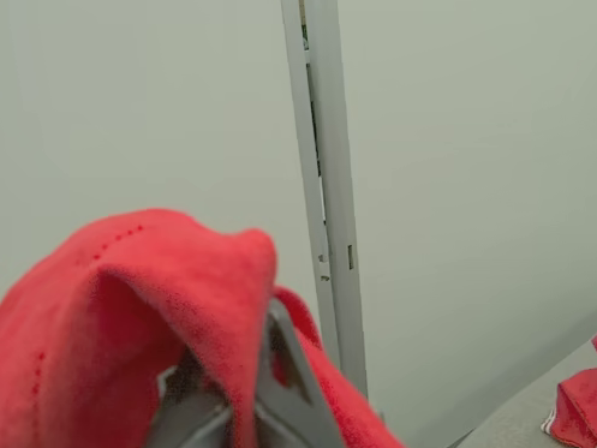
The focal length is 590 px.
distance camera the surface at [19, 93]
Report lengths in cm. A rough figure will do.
52 centimeters
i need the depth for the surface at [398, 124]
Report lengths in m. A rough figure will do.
0.84 meters
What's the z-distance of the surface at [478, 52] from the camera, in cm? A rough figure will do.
94 centimeters
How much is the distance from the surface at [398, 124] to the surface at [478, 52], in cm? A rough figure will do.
20 centimeters
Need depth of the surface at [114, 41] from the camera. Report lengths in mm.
582 millimeters
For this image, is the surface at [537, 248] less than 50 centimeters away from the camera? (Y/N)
N
